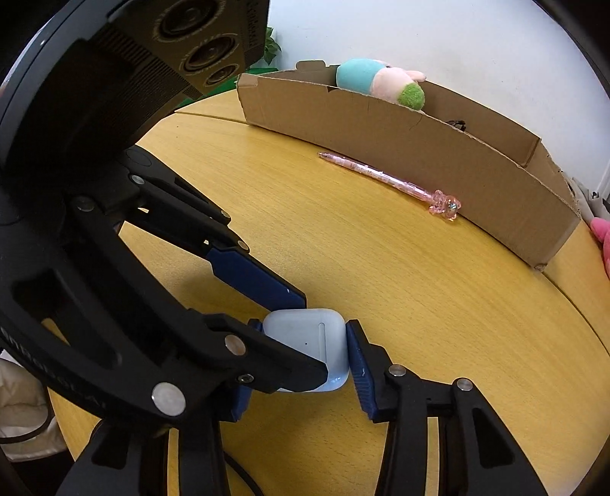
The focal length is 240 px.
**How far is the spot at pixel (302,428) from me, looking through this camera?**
Its depth is about 3.8 in.

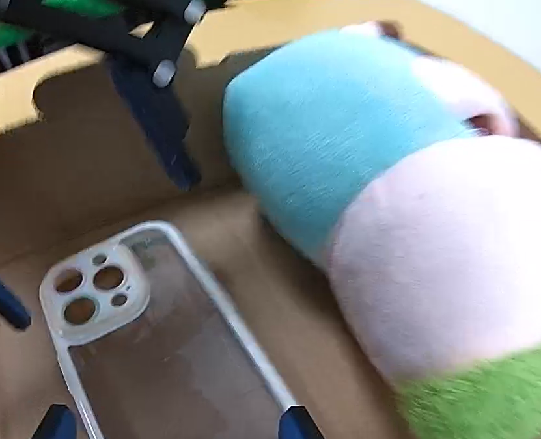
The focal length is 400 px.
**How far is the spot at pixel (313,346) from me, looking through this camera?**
Its depth is about 6.2 in.

